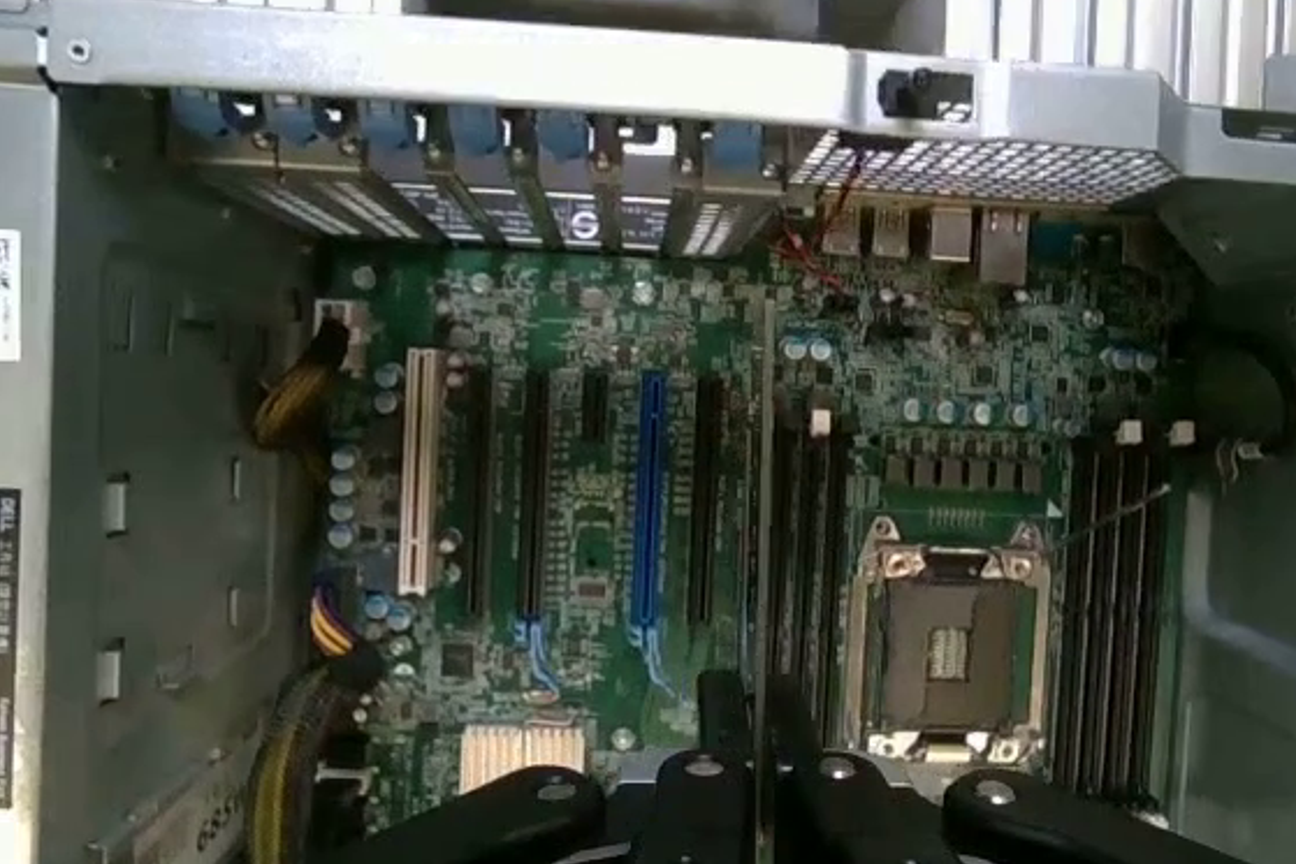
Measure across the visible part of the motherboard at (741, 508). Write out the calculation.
Real size ≈ 27.8 cm
Edge pixels: (323, 536), (1074, 487)
Size in the image = √((1074 - 323)² + (536 - 487)²) = 753 px
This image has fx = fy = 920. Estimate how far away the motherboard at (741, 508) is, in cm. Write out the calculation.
Distance = focal length × real size / size in the image = 920 × 27.8 / 753 = 34.0 cm
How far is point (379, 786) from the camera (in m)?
0.333
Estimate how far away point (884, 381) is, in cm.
34.1
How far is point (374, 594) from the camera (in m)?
0.328
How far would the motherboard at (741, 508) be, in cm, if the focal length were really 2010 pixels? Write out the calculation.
Distance = focal length × real size / size in the image = 2010 × 27.8 / 753 = 74.2 cm
